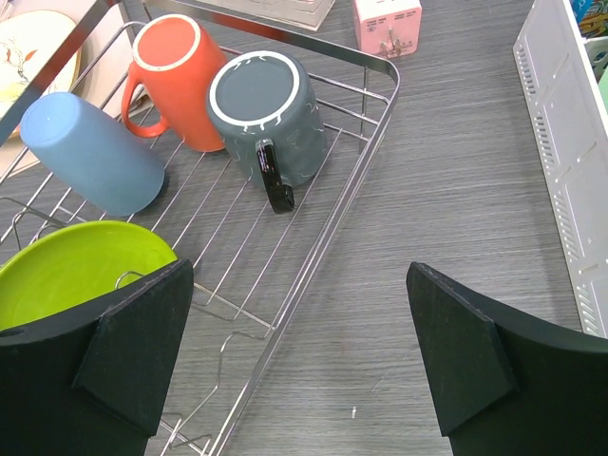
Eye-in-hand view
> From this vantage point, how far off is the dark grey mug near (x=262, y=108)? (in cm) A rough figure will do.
The dark grey mug near (x=262, y=108) sits 27 cm from the camera.
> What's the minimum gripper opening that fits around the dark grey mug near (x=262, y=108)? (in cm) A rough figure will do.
For the dark grey mug near (x=262, y=108), the width is 8 cm.
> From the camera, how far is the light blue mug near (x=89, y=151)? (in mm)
In camera coordinates, the light blue mug near (x=89, y=151) has a depth of 288 mm.
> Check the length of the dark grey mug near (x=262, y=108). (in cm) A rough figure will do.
The real-world length of the dark grey mug near (x=262, y=108) comes to approximately 12 cm.
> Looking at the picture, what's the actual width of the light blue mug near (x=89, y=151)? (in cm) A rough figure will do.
The light blue mug near (x=89, y=151) measures 6 cm across.
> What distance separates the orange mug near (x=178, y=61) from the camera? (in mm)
The depth of the orange mug near (x=178, y=61) is 284 mm.
